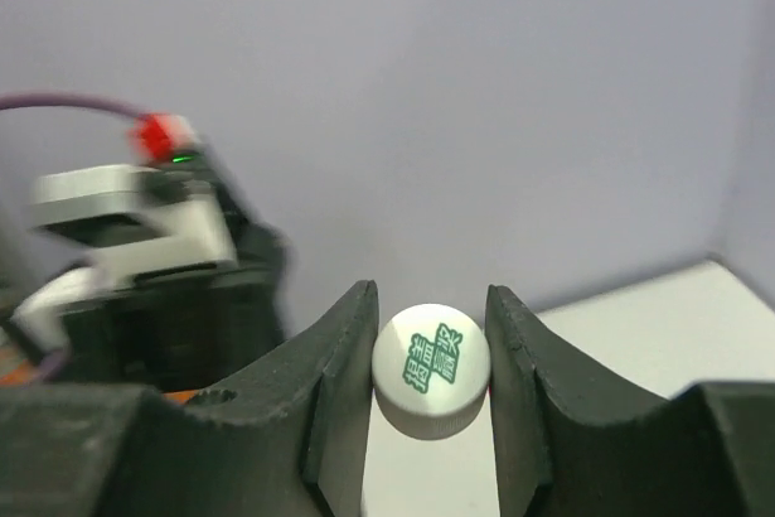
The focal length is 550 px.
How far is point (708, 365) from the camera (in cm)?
82.1
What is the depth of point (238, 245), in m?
0.33
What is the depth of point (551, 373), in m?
0.09
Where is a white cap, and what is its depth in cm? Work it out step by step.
Location: (432, 351)
Edge pixels: (431, 304), (431, 439)
Apparent size = 439 - 304 = 135 px
Actual size: about 3.3 cm
Depth = focal length * actual size / apparent size = 550 * 3.3 / 135 = 13.4 cm
